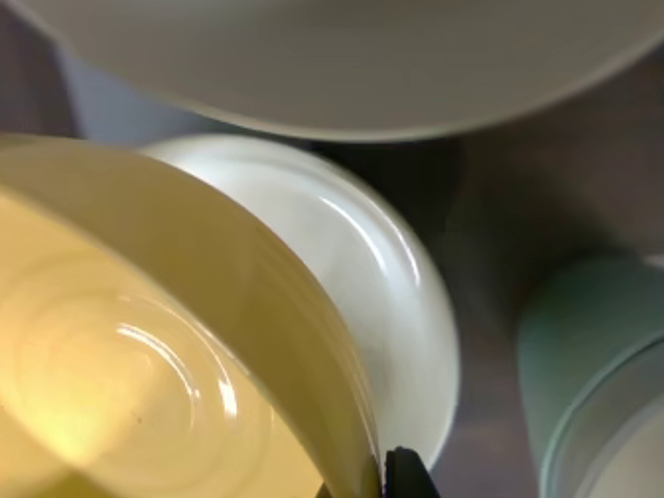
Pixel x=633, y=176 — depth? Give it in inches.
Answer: 8 inches
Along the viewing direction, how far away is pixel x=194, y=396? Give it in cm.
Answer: 13 centimetres
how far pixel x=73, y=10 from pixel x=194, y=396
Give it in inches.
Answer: 3 inches
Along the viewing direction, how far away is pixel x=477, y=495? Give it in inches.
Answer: 10 inches
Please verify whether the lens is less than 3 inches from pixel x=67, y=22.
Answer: No
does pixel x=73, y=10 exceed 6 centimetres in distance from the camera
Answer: Yes
